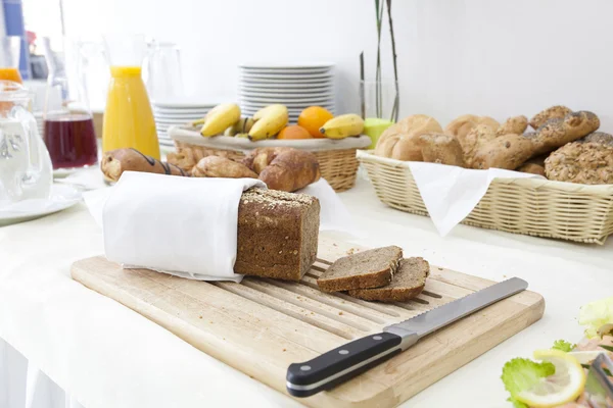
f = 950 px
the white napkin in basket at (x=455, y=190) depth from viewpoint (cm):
138.1
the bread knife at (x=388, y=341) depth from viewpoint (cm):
97.1
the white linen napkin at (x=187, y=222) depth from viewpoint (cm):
116.0
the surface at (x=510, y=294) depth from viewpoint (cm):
110.6
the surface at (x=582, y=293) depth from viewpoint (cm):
117.9
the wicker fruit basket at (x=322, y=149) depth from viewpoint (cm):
158.7
